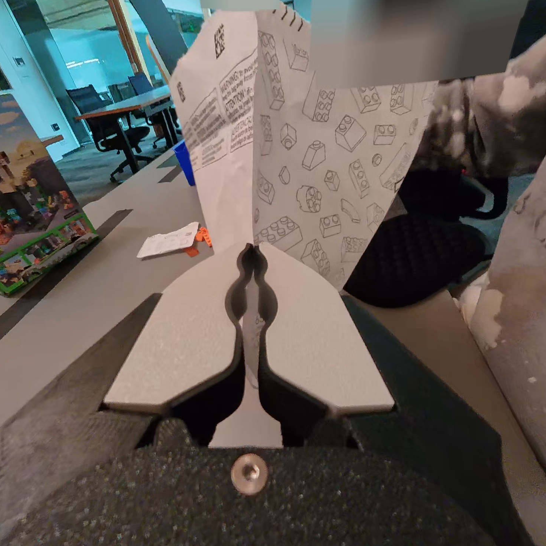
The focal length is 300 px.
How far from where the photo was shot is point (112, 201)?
30.49 inches

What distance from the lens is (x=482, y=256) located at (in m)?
0.364

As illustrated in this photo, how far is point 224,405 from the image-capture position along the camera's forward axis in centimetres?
7.2

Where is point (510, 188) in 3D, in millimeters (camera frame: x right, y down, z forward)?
(895, -327, 1200)

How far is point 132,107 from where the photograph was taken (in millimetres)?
2711

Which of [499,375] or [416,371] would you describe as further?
[499,375]

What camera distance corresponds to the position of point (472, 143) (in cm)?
39.5

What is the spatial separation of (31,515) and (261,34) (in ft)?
0.521

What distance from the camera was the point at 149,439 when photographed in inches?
2.27

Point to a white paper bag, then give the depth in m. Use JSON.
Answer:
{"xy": [288, 149], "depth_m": 0.144}

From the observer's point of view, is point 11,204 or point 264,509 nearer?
point 264,509

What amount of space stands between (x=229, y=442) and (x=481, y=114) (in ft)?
1.456

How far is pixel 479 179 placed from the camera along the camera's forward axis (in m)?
1.071

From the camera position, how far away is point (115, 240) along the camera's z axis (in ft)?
1.896

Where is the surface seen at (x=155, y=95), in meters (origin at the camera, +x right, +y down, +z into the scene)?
(-1.370, -2.059, 3.335)

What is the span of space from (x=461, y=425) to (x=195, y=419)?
5.6 cm

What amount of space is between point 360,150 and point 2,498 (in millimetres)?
185

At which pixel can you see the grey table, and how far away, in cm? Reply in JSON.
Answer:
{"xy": [72, 316], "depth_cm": 40.2}

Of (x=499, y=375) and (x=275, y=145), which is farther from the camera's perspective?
(x=499, y=375)
